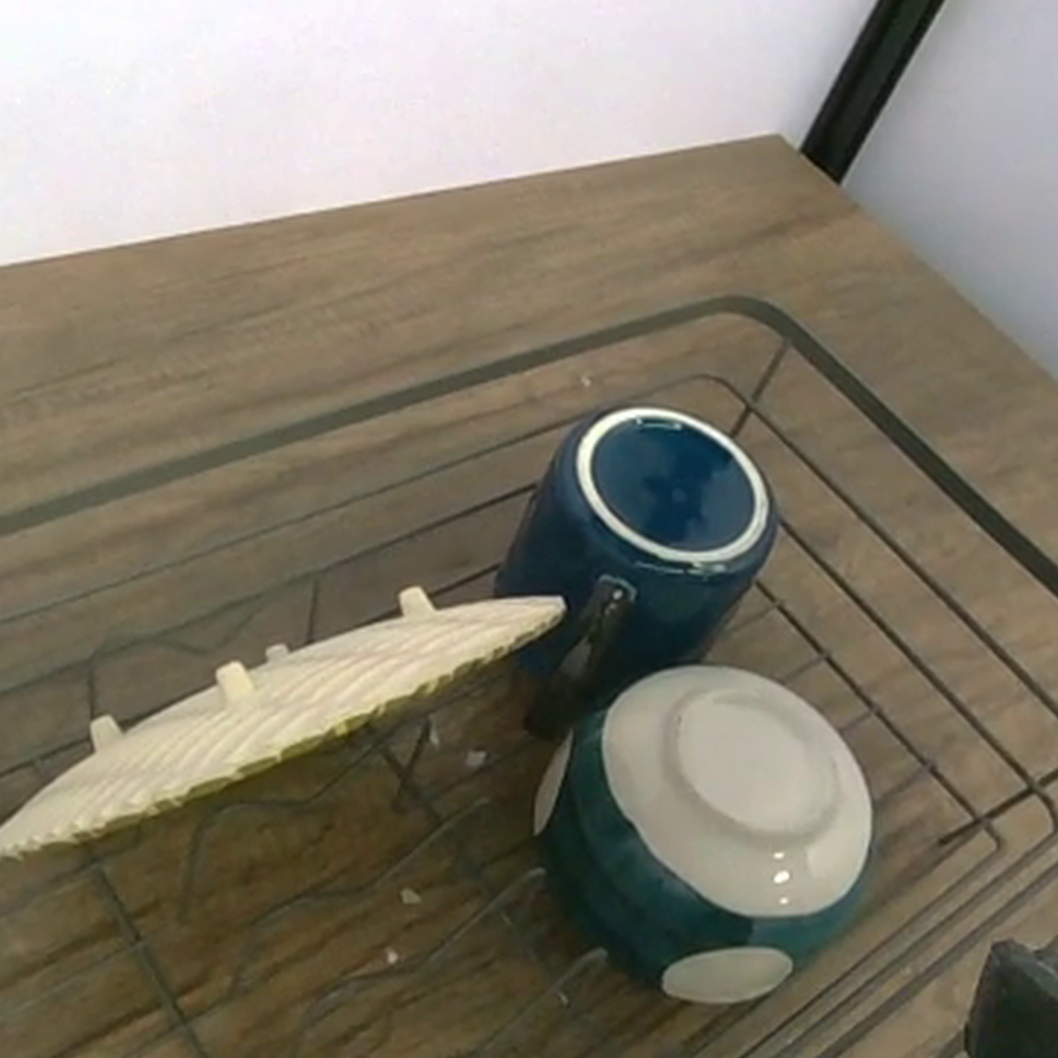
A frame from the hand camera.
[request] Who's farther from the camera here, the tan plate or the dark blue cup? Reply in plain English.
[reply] Comparing how far the tan plate and the dark blue cup are from the camera, the farther is the dark blue cup.
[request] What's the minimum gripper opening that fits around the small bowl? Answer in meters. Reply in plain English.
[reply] The small bowl is roughly 0.106 m across.
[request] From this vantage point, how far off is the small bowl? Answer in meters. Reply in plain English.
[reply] The range from the camera to the small bowl is 0.353 m.
